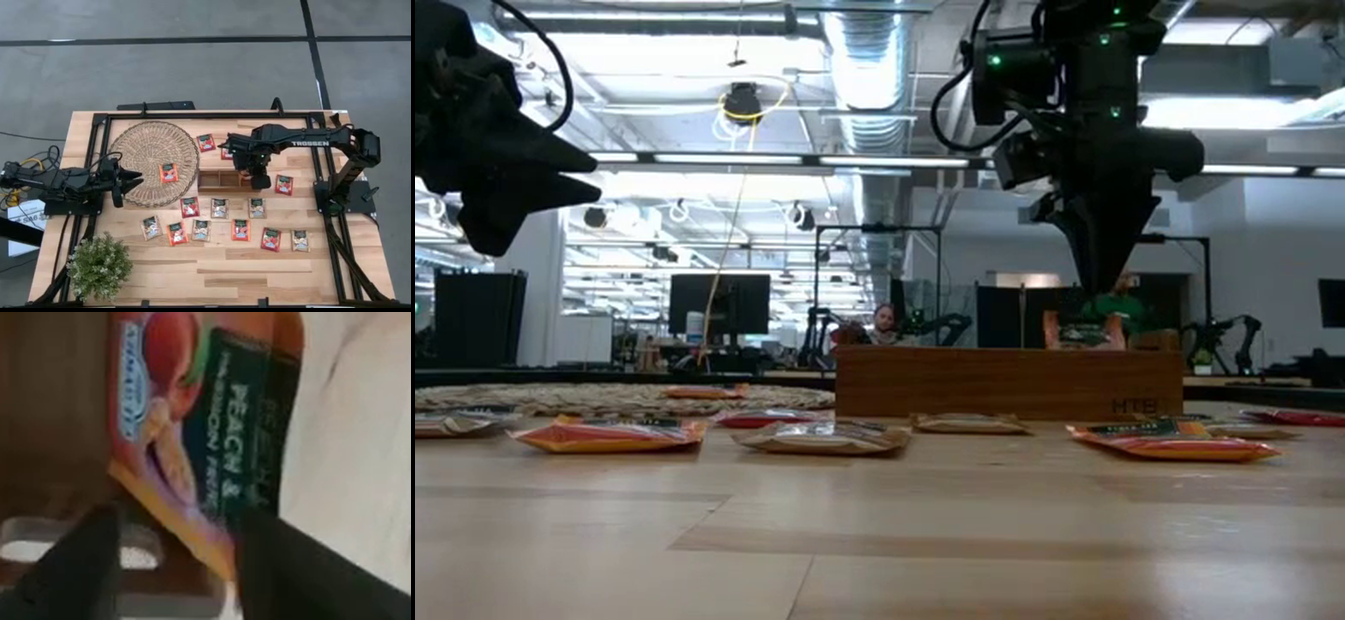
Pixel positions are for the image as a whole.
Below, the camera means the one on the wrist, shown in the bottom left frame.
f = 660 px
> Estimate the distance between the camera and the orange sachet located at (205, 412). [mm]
In camera coordinates, the orange sachet located at (205, 412) has a depth of 137 mm.
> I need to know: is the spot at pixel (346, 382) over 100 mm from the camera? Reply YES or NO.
YES
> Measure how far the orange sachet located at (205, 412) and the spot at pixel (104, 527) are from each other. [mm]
The distance separating the orange sachet located at (205, 412) and the spot at pixel (104, 527) is roughly 48 mm.
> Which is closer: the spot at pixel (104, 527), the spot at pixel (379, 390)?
Between the spot at pixel (104, 527) and the spot at pixel (379, 390), the one more in the foreground is the spot at pixel (104, 527).
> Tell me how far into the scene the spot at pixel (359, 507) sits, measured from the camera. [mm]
Seen from the camera, the spot at pixel (359, 507) lies at a depth of 226 mm.
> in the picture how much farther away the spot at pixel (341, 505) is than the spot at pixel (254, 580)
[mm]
The range offset of the spot at pixel (341, 505) beyond the spot at pixel (254, 580) is 128 mm.
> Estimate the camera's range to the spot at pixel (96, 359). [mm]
Measured from the camera, the spot at pixel (96, 359) is 185 mm away.
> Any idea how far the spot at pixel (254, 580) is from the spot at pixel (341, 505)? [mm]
A straight line from the spot at pixel (254, 580) to the spot at pixel (341, 505) would be 133 mm long.
